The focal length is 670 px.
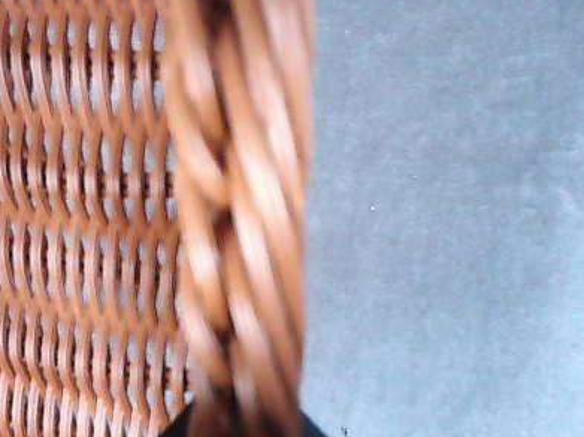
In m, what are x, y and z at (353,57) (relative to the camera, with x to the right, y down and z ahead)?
(0.031, -0.082, 0.356)

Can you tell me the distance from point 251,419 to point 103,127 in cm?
11.3

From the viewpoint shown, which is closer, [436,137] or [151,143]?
[151,143]

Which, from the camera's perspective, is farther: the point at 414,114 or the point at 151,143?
the point at 414,114

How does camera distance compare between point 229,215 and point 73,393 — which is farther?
point 73,393

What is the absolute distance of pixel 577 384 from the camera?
31.8cm

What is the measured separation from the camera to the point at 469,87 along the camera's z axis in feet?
1.14

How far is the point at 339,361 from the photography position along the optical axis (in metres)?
0.33

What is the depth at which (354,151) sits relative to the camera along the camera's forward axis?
0.35 meters

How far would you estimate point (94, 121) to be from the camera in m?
0.17

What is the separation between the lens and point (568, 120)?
337 millimetres

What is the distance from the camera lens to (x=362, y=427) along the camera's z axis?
12.84 inches

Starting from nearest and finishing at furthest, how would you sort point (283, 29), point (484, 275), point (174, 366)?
point (283, 29) → point (174, 366) → point (484, 275)

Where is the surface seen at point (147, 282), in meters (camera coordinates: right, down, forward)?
(-0.037, 0.016, 0.169)

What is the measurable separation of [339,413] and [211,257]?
0.878 ft

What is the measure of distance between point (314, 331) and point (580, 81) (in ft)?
0.58

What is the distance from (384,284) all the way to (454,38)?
12.8cm

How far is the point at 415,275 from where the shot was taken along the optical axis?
1.098ft

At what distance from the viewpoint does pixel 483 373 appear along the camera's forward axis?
1.062 feet

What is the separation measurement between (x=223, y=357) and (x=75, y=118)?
11.5 centimetres

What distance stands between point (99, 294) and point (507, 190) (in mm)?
226

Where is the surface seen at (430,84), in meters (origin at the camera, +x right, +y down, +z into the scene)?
(0.069, -0.067, 0.349)

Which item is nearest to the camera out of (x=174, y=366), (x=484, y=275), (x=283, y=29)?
(x=283, y=29)
